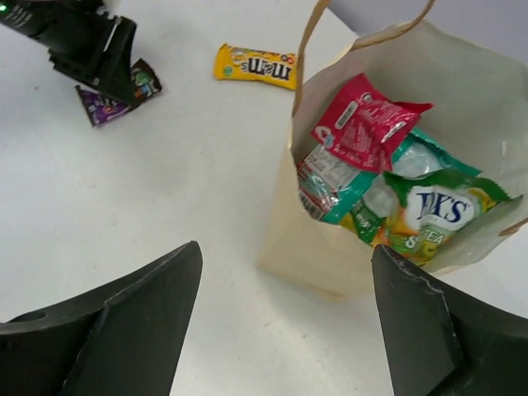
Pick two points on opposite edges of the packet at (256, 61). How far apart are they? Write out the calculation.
Physical span ≈ 5.0 cm
Edges: (254, 80), (258, 50)
Apparent span = √((258 − 254)² + (80 − 50)²) = 30 px
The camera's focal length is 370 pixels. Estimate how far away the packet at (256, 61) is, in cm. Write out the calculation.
Depth = focal length × physical span / apparent span = 370 × 5.0 / 30 = 61.7 cm
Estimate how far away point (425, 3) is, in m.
0.532
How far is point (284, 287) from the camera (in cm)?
46.5
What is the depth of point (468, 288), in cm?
48.9
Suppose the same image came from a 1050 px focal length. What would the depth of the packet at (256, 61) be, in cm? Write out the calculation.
Depth = focal length × physical span / apparent span = 1050 × 5.0 / 30 = 175.0 cm
